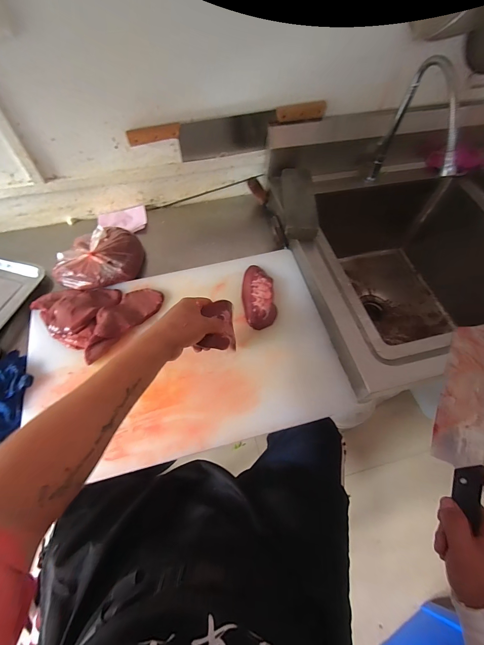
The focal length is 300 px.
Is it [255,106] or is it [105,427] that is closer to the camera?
[105,427]

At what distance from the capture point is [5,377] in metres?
0.55

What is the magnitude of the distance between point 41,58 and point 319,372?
0.76 m

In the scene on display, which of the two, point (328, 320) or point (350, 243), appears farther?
point (350, 243)

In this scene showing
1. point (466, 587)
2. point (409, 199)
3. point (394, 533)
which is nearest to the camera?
point (466, 587)

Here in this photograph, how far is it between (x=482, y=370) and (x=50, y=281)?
2.822ft

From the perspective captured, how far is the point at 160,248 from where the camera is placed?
2.608 ft

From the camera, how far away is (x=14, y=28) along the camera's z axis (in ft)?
1.57

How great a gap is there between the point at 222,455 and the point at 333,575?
2.604 feet

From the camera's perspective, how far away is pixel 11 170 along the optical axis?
0.65 metres

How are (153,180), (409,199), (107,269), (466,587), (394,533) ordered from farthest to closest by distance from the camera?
(394,533) > (409,199) > (153,180) > (107,269) > (466,587)

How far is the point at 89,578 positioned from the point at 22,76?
0.84m

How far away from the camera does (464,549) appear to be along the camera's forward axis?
0.34 metres

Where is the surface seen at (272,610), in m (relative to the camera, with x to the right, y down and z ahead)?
(0.040, 0.383, 0.393)

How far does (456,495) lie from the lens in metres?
0.38

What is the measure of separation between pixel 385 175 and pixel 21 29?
824mm

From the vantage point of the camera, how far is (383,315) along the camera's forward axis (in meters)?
0.93

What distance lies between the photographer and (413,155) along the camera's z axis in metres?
0.85

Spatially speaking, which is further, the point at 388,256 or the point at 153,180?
the point at 388,256

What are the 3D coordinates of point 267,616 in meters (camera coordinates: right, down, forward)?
(0.033, 0.380, 0.382)

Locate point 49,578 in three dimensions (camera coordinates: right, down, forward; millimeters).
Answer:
(-291, 389, 449)

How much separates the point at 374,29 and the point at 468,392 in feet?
2.41

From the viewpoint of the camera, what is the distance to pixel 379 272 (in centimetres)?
100.4
